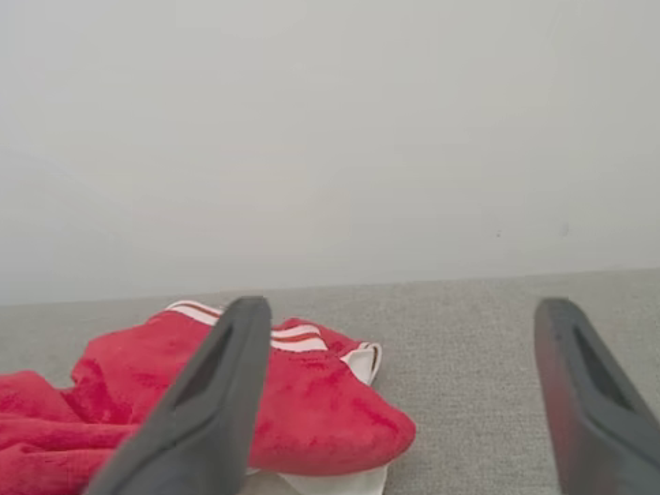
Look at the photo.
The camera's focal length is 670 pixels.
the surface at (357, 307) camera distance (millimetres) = 433
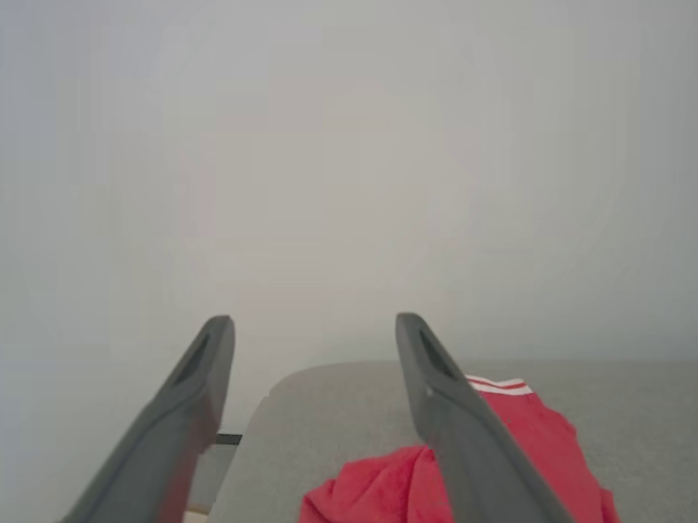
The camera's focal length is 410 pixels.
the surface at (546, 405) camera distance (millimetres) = 375
